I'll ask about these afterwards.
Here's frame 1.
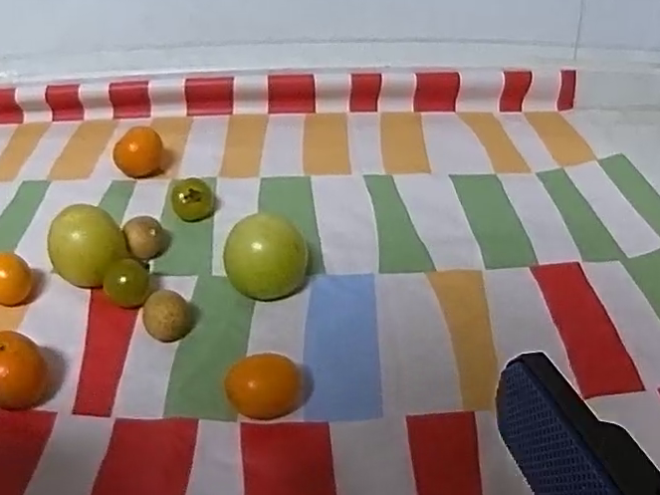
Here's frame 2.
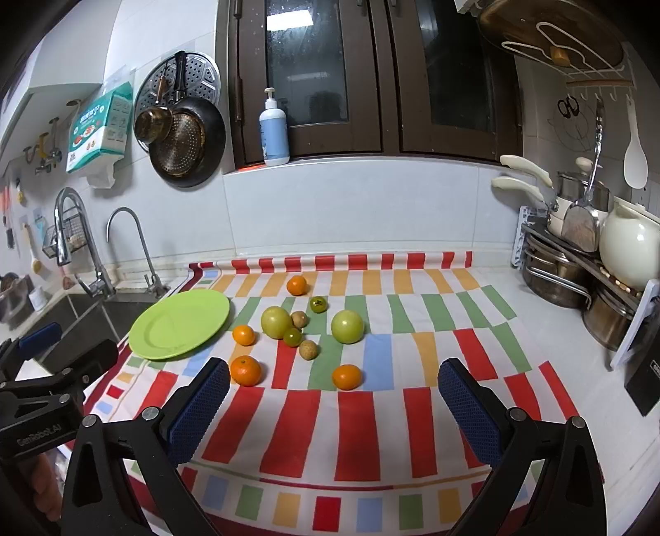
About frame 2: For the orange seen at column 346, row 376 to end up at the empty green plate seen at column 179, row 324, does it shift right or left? Left
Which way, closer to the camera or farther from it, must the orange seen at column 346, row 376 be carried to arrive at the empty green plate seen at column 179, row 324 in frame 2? Farther
